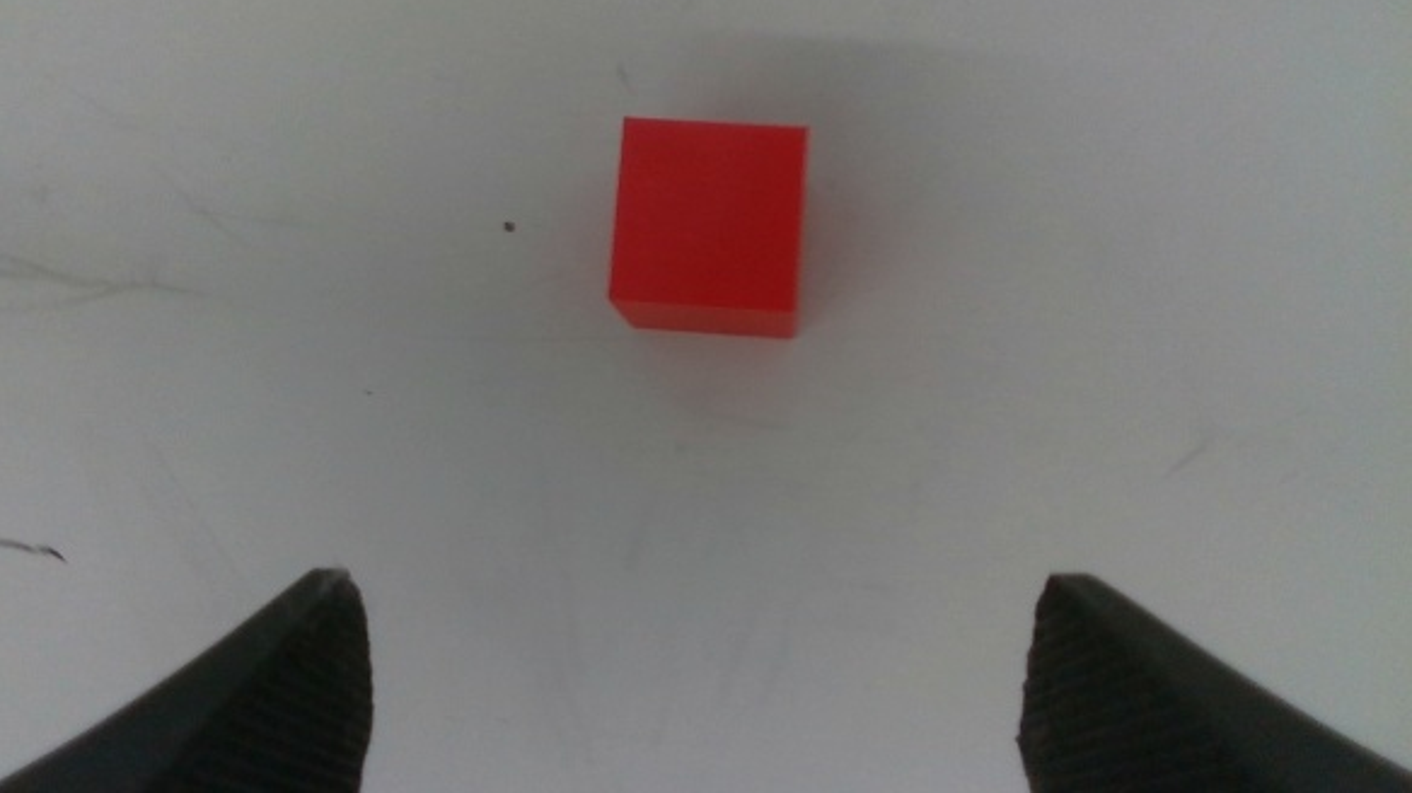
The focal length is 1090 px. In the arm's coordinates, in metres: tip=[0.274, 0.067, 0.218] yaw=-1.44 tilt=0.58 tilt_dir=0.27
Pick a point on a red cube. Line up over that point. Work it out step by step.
Red cube: pixel (707, 228)
Where the gripper would land: (723, 630)
Gap right in the image ≈ -0.002 m
Gap up in the image ≈ 0.100 m
Image right, in the arm's axes = (cos(yaw), sin(yaw)) = (cos(-1.44), sin(-1.44)) = (0.130, -0.991)
Image up, in the arm's axes = (-sin(yaw), cos(yaw)) = (0.991, 0.130)
Move = gap right * image right + gap up * image up = -0.002 * (0.130, -0.991) + 0.100 * (0.991, 0.130) = (0.099, 0.015) m
New position = tip + move = (0.274, 0.067) + (0.099, 0.015) = (0.373, 0.082) m
Distance to move = sqrt(0.099^2 + 0.015^2) = 0.100 m
Lined up already (within 0.02 m)? 0.100 >= 0.02, so no
